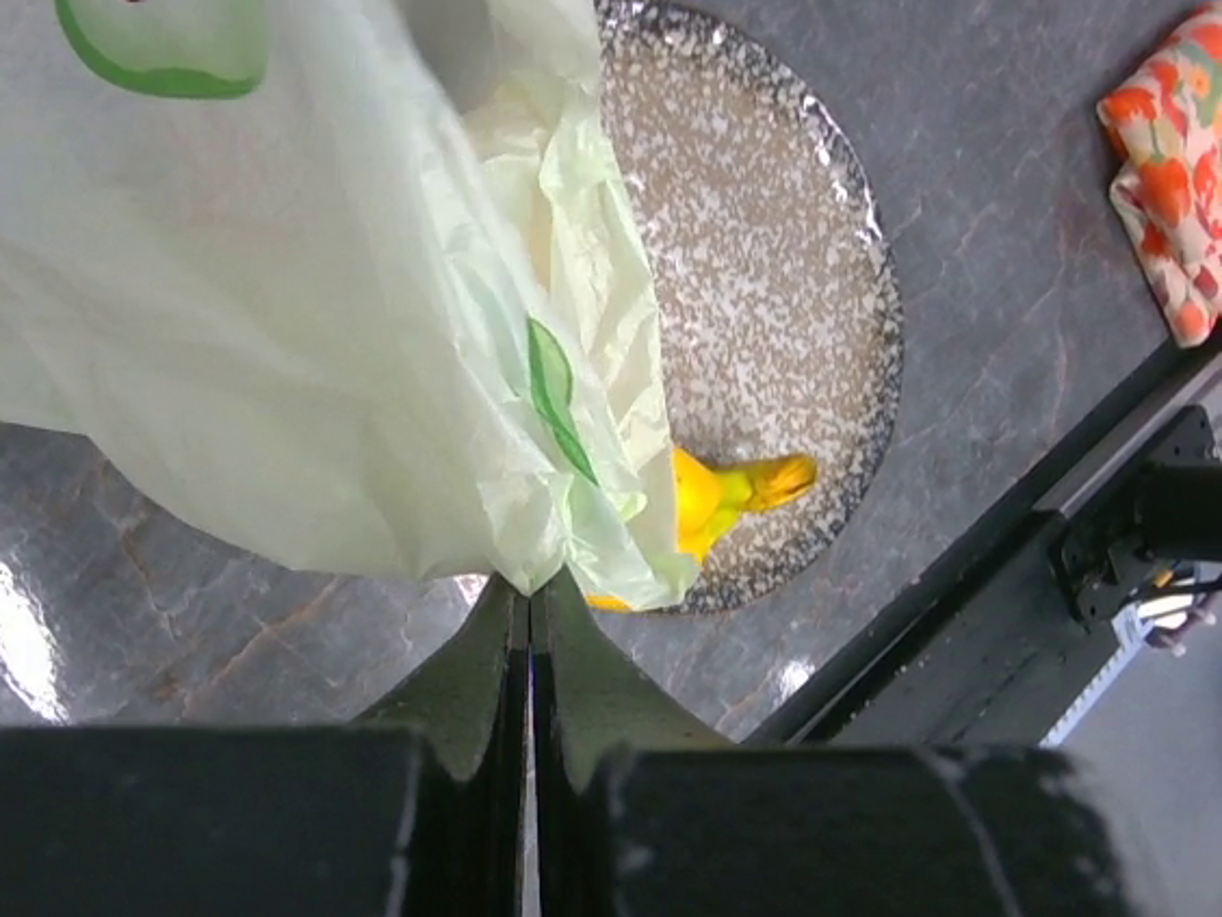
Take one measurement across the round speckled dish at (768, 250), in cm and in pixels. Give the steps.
Real size ≈ 25.9 cm
Opposite edges: (723, 23), (807, 565)
Apparent size = √((807 - 723)² + (565 - 23)²) = 548 px
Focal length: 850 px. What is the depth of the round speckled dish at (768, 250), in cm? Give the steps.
Distance from the camera = focal length × real size / apparent size = 850 × 25.9 / 548 = 40.2 cm
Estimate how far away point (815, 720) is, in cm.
45.6
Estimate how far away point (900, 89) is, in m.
0.477
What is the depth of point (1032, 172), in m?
0.532
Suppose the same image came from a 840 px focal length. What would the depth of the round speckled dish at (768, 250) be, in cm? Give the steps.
Distance from the camera = focal length × real size / apparent size = 840 × 25.9 / 548 = 39.7 cm
